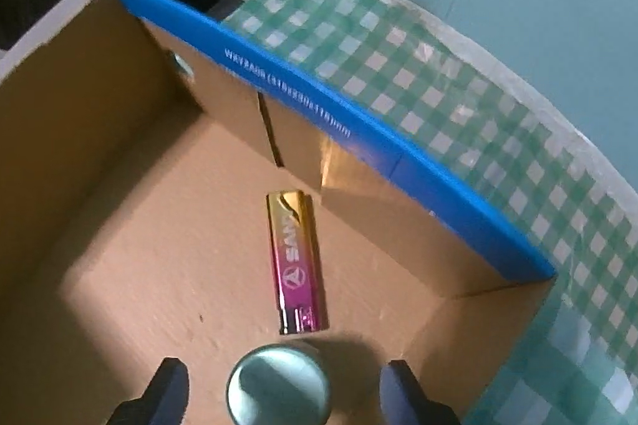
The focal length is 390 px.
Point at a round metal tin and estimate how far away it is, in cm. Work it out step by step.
Location: (279, 396)
Opposite edges: (225, 399), (330, 391)
Span in the image = sqrt((330 - 225)^2 + (399 - 391)^2) = 105 px
Physical span: about 4.2 cm
Distance = focal length * physical span / span in the image = 390 * 4.2 / 105 = 15.6 cm
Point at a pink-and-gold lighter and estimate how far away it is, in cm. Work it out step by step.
Location: (295, 263)
Opposite edges: (288, 191), (304, 332)
Span in the image = sqrt((304 - 288)^2 + (332 - 191)^2) = 142 px
Physical span: about 7.8 cm
Distance = focal length * physical span / span in the image = 390 * 7.8 / 142 = 21.4 cm
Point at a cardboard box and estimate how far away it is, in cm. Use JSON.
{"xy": [7, 217], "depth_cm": 18.2}
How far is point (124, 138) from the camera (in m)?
0.229
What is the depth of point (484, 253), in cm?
12.3
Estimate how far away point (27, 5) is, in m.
0.478
